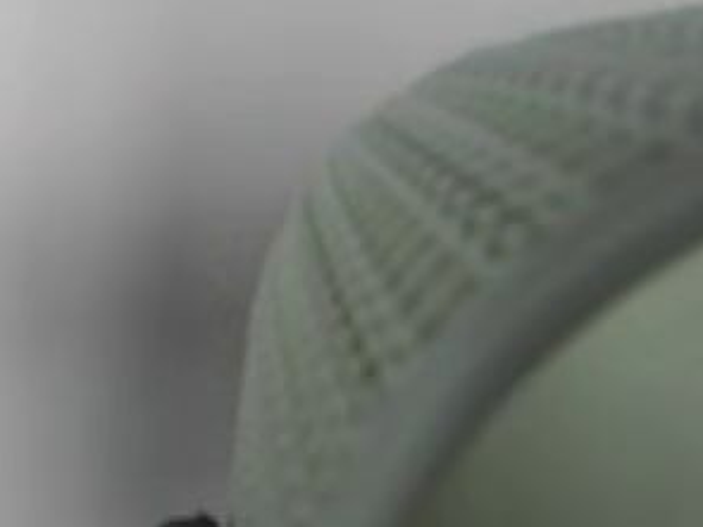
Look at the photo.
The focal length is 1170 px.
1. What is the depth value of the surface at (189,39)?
The camera sees the surface at (189,39) at a depth of 26.6 centimetres.
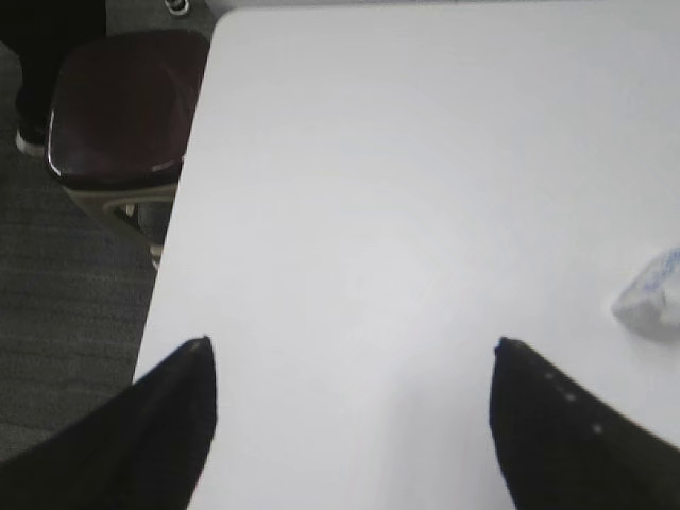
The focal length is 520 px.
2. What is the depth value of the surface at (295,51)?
The camera sees the surface at (295,51) at a depth of 54.3 centimetres.
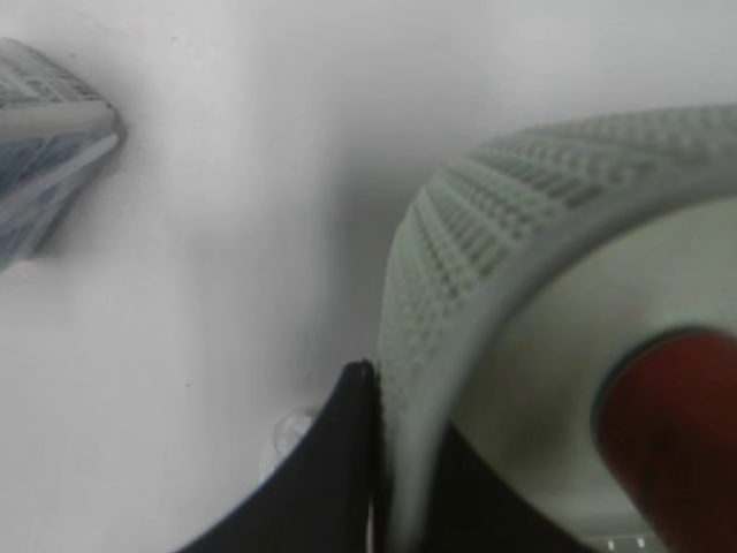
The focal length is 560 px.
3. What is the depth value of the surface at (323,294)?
The camera sees the surface at (323,294) at a depth of 21.8 centimetres.
